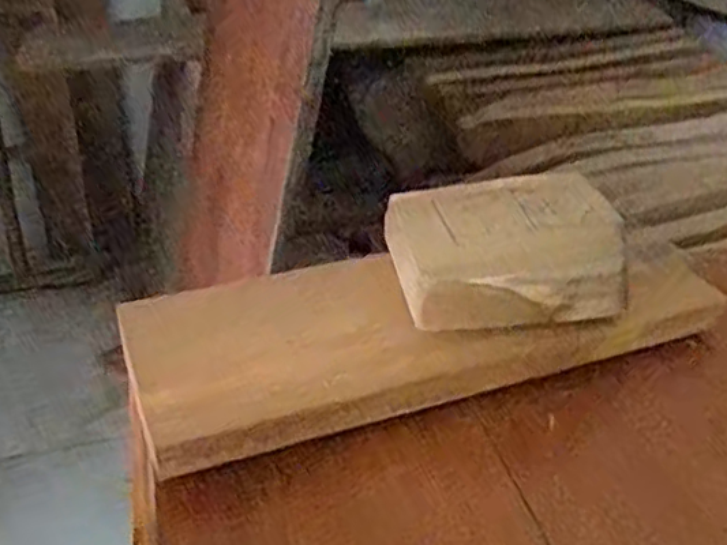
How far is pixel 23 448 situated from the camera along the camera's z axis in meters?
0.573

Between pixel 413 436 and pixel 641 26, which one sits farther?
pixel 641 26

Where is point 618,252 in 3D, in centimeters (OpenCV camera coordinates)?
(16.0, -1.2, 50.0)

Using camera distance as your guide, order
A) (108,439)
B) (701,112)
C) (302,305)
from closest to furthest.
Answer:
(302,305)
(108,439)
(701,112)

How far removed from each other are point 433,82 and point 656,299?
0.709 metres

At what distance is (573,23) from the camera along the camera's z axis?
136.4 cm

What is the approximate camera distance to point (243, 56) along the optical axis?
1.338 ft

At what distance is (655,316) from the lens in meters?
0.518

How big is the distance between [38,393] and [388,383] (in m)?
0.240

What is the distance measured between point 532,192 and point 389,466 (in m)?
0.215

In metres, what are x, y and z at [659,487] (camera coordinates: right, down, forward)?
(0.179, 0.130, 0.481)

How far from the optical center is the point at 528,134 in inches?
42.57

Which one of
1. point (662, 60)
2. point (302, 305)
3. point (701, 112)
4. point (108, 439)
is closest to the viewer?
point (302, 305)

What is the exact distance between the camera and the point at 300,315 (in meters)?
0.502

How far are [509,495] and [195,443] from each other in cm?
18.8

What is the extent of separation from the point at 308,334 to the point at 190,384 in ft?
0.252

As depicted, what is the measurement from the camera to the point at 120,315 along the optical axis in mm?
495

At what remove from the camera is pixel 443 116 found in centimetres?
121.1

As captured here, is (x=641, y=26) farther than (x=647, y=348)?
Yes

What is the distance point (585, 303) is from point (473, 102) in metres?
0.766

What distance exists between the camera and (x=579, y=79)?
1307 millimetres

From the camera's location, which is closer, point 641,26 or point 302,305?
point 302,305

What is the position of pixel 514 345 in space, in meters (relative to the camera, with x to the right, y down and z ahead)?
(0.093, 0.045, 0.493)
